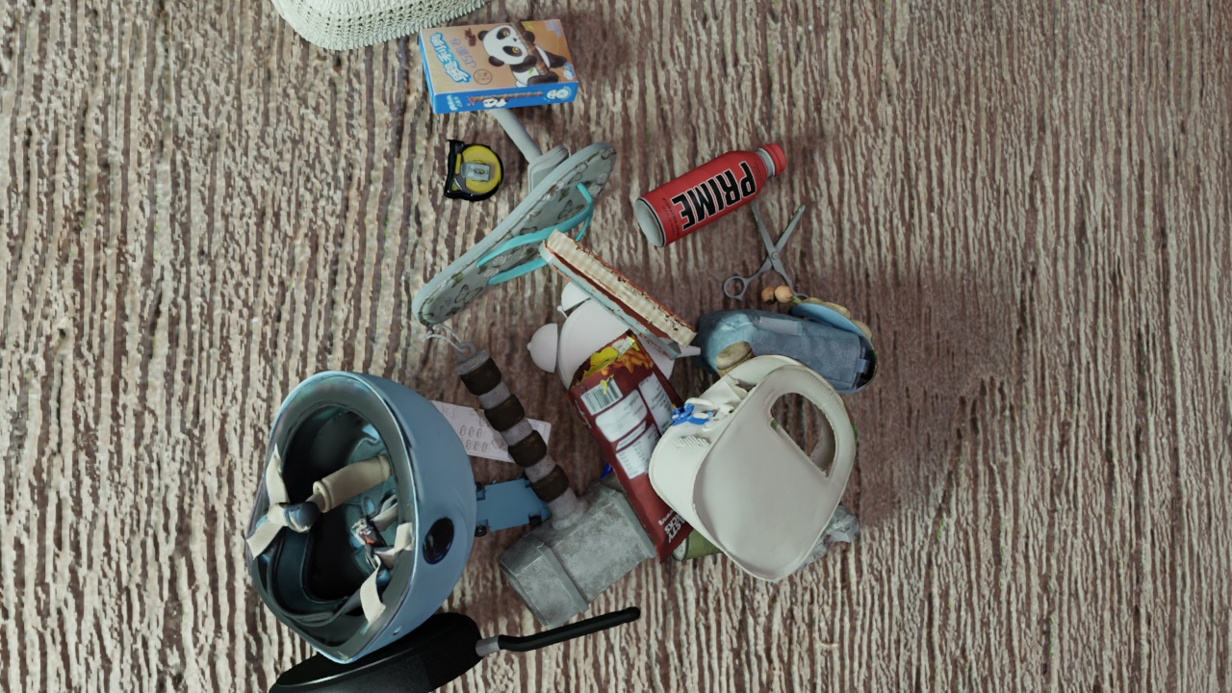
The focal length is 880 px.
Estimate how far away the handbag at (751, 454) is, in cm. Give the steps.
Edge pixels: (831, 385), (701, 534)
True size across the line of sight ≈ 19.7 cm
Apparent size = √((831 - 701)² + (534 - 385)²) = 198 px
Distance from the camera = focal length · true size / apparent size = 880 · 19.7 / 198 = 87.6 cm
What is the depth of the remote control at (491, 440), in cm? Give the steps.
Edge pixels: (431, 403), (551, 426)
True size across the line of sight ≈ 13.1 cm
Apparent size = √((551 - 431)² + (426 - 403)²) = 122 px
Distance from the camera = focal length · true size / apparent size = 880 · 13.1 / 122 = 94.5 cm
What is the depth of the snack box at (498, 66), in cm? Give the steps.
Edge pixels: (424, 73), (572, 60)
True size across the line of sight ≈ 15.4 cm
Apparent size = √((572 - 424)² + (73 - 60)²) = 149 px
Distance from the camera = focal length · true size / apparent size = 880 · 15.4 / 149 = 91.0 cm
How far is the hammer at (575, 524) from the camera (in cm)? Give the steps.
Edge pixels: (435, 325), (597, 597)
True size across the line of sight ≈ 32.3 cm
Apparent size = √((597 - 435)² + (597 - 325)²) = 317 px
Distance from the camera = focal length · true size / apparent size = 880 · 32.3 / 317 = 89.7 cm
